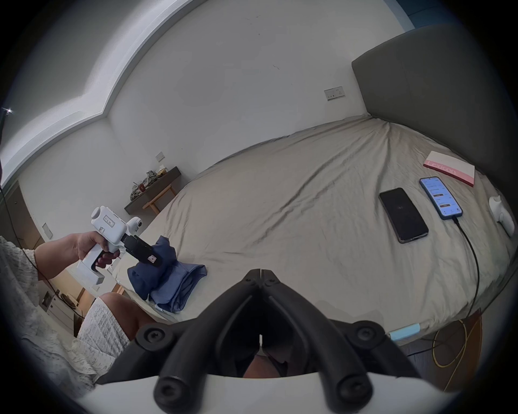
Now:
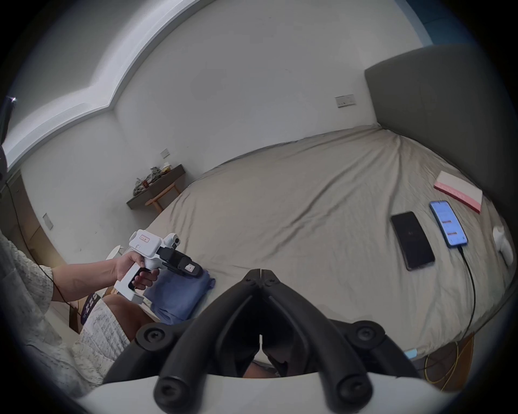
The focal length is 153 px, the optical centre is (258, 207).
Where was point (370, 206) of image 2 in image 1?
[358, 186]
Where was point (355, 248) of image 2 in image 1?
[344, 226]
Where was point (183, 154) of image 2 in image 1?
[178, 157]
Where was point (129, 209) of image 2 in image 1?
[127, 214]
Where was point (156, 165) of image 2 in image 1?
[152, 169]
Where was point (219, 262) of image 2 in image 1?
[212, 251]
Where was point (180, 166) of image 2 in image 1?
[176, 168]
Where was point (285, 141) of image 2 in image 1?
[276, 137]
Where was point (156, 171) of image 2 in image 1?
[152, 174]
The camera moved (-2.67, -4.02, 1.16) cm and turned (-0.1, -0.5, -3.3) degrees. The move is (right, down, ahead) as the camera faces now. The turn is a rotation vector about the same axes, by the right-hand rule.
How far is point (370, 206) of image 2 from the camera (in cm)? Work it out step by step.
In image 1: (358, 186)
Lens distortion: too large to triangulate
Depth ~ 36.7 cm
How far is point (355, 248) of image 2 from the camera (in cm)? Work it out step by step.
In image 1: (344, 226)
Lens distortion: too large to triangulate
Depth ~ 29.6 cm
